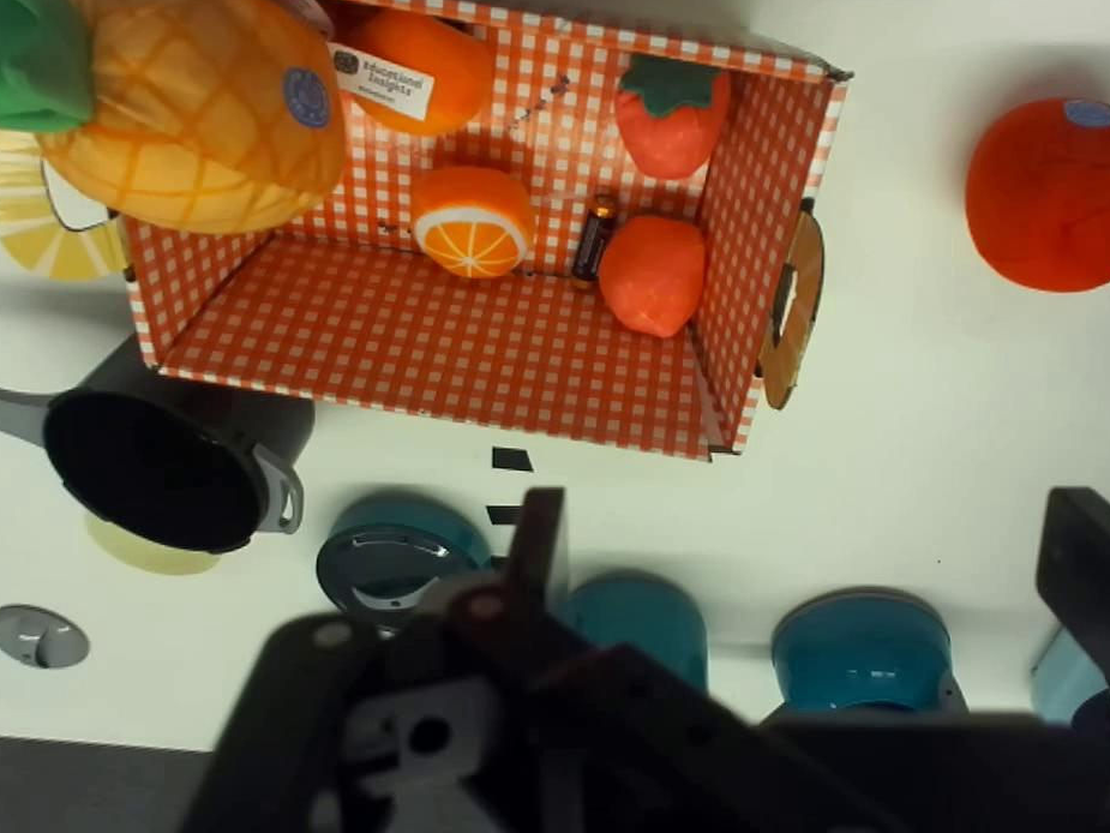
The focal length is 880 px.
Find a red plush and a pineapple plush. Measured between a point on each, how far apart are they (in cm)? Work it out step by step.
Red plush: pixel (1066, 195), depth ≈ 34.7 cm
Pineapple plush: pixel (204, 100), depth ≈ 26.2 cm
Gap in the image plane ≈ 29.9 cm
Depth gap = 34.7 - 26.2 = 8.5 cm
Distance = √(gap in the image plane² + depth gap²) = √(29.9² + 8.5²) = 31.1 cm
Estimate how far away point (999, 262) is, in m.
0.384
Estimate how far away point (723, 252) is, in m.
0.396
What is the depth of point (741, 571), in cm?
60.5
